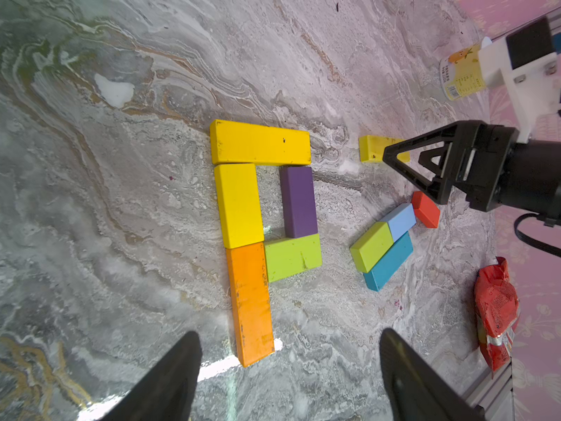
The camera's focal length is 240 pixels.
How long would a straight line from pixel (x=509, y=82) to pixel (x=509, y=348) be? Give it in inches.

18.6in

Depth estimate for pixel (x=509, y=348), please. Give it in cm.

42.9cm

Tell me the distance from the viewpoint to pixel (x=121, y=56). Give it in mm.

160mm

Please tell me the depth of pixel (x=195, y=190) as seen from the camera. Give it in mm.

183mm

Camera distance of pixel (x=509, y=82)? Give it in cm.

20.8cm

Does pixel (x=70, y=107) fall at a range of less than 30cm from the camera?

Yes

